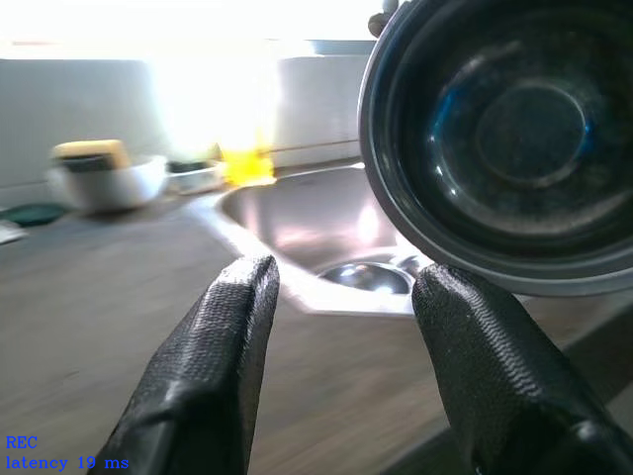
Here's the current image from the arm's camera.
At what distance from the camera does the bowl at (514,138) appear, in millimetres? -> 207mm, roughly.
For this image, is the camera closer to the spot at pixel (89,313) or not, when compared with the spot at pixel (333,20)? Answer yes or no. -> yes
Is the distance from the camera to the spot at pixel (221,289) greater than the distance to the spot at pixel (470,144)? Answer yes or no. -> no
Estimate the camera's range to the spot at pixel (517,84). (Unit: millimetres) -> Somewhere near 201mm.
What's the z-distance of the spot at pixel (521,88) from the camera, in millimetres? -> It's 201mm away.
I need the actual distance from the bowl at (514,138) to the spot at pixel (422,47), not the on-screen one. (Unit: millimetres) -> Around 66mm.
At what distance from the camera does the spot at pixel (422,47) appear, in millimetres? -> The spot at pixel (422,47) sits about 198mm away.
